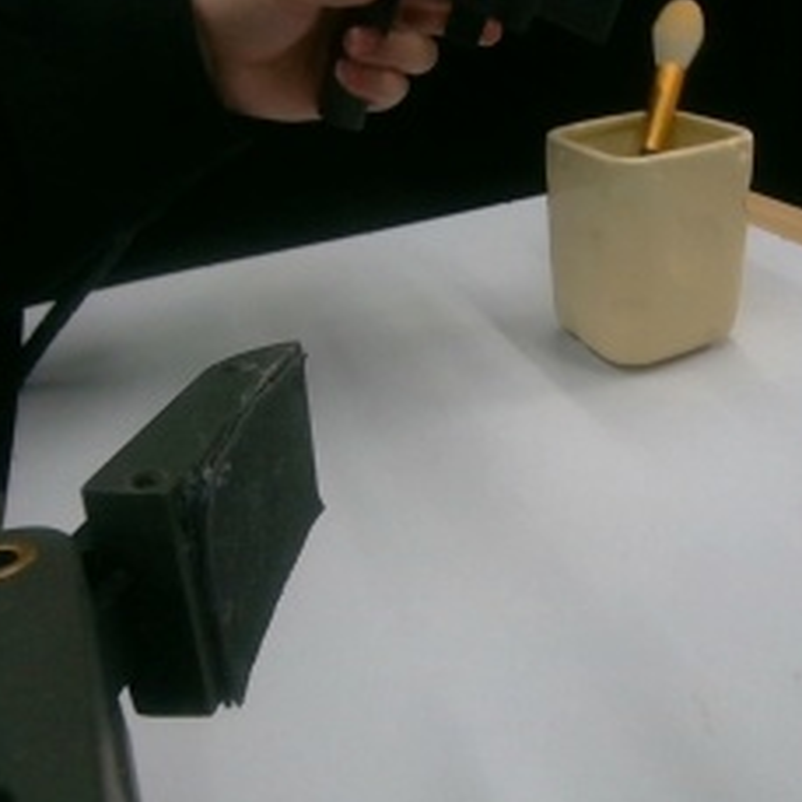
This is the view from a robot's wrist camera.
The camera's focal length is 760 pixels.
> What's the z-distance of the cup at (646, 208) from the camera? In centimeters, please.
34.8
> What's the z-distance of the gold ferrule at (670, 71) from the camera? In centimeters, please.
38.6
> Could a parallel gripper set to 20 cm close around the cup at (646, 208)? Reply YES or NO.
YES
